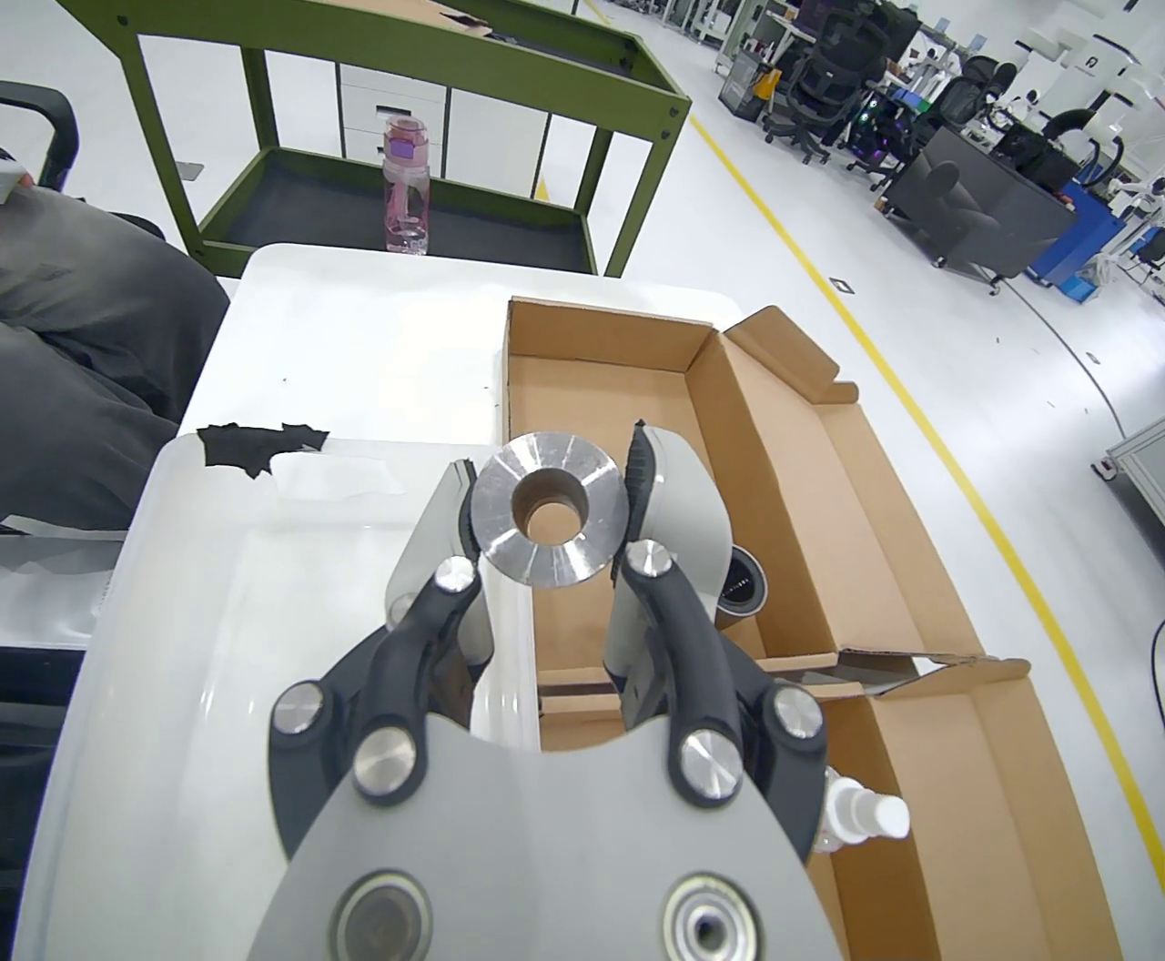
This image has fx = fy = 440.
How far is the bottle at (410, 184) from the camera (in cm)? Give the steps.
Actual size: about 7.2 cm
Edge pixels: (384, 184), (429, 184)
Size in the image = 429 - 384 = 45 px
Distance = focal length * actual size / size in the image = 440 * 7.2 / 45 = 70.4 cm
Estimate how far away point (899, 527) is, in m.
0.467
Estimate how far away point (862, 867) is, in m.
0.250
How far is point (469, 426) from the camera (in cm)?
39.8
